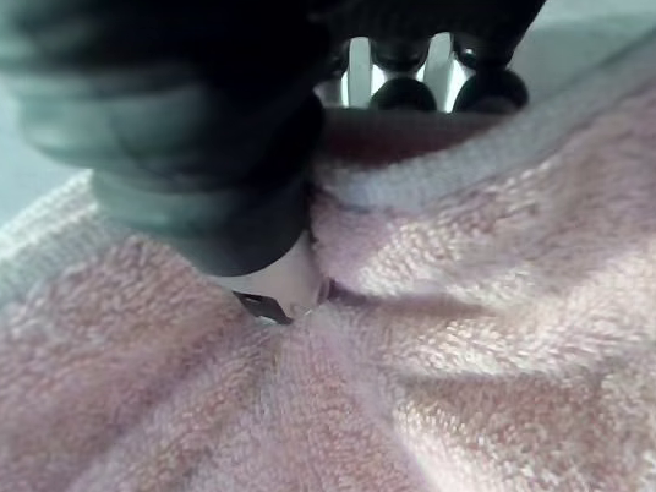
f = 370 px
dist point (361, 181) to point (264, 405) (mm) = 73
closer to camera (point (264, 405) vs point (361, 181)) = point (361, 181)
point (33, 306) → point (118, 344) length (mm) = 22
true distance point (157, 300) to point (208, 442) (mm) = 48
